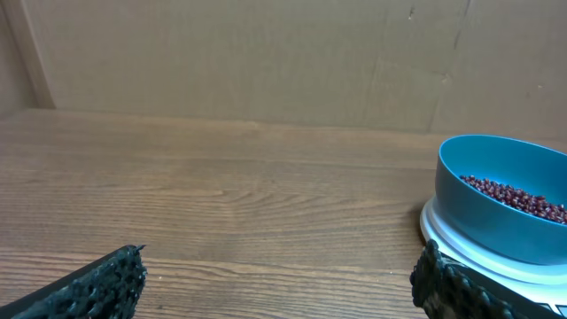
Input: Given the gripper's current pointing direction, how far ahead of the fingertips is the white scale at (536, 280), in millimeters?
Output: Still 117 millimeters.
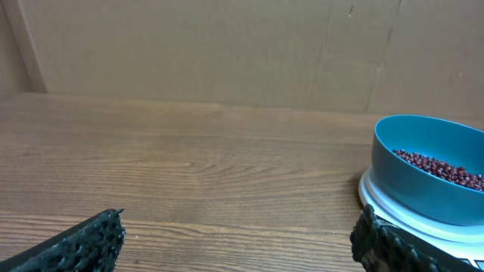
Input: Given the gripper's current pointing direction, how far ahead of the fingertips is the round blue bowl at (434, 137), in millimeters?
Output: Still 248 millimeters.
